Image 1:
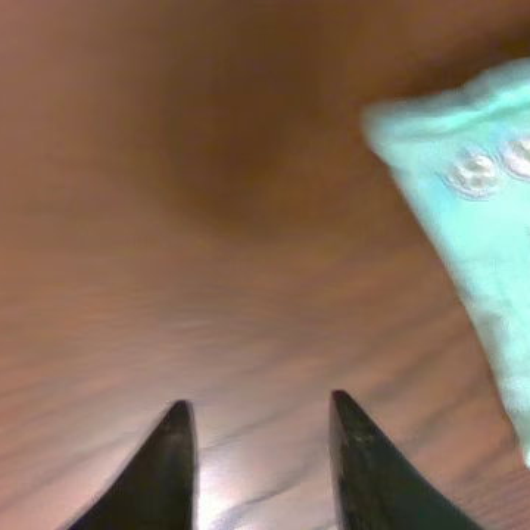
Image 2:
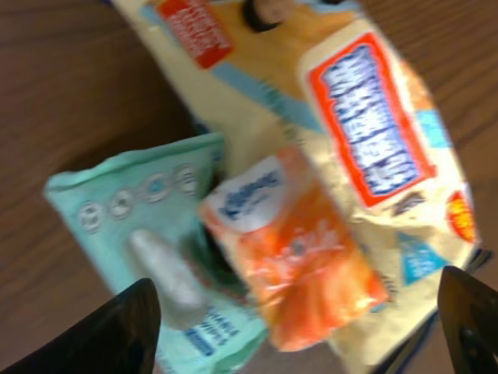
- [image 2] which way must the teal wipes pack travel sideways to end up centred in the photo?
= right
